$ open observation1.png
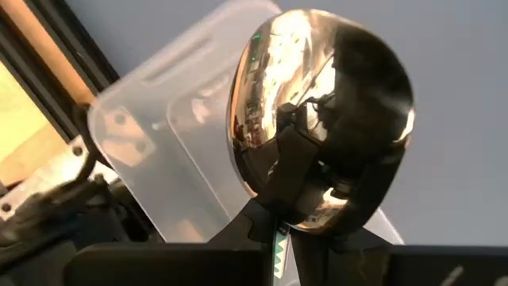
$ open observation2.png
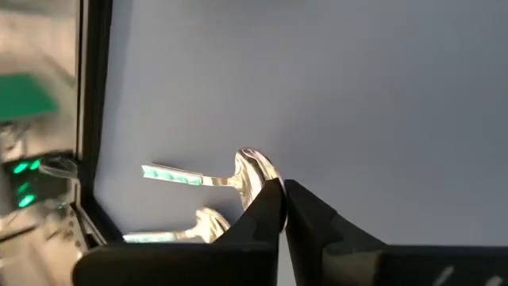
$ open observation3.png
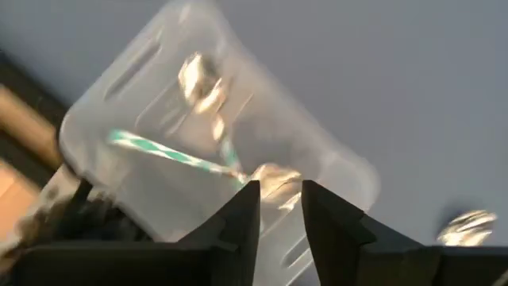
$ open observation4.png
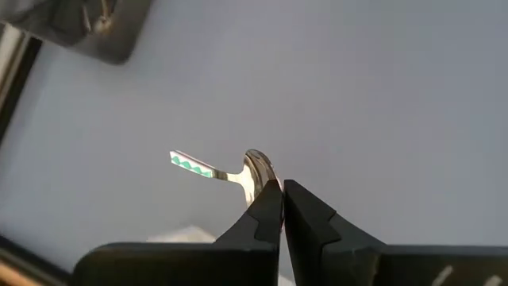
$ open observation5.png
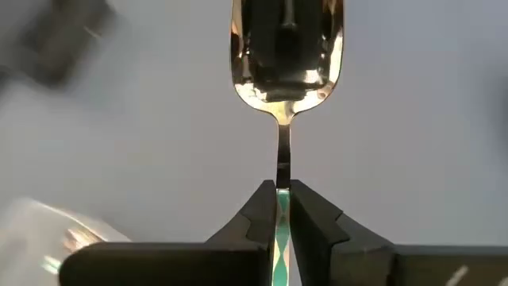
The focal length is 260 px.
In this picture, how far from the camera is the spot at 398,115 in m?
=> 0.275 m.
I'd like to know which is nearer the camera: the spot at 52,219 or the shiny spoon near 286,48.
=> The shiny spoon near 286,48.
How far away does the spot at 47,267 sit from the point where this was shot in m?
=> 0.279 m.
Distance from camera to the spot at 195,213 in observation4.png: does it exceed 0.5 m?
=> No.
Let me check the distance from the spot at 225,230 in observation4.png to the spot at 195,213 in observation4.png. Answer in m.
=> 0.045 m.
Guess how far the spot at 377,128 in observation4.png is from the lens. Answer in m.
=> 0.307 m.
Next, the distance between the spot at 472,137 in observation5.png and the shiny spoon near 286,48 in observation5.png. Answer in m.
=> 0.264 m.
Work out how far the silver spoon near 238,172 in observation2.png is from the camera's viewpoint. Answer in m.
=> 0.158 m.
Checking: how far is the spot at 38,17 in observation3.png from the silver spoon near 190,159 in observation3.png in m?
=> 0.188 m.
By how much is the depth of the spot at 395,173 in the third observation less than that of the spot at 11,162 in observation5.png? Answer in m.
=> 0.067 m.
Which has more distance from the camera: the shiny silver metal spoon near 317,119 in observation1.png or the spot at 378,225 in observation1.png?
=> The spot at 378,225 in observation1.png.
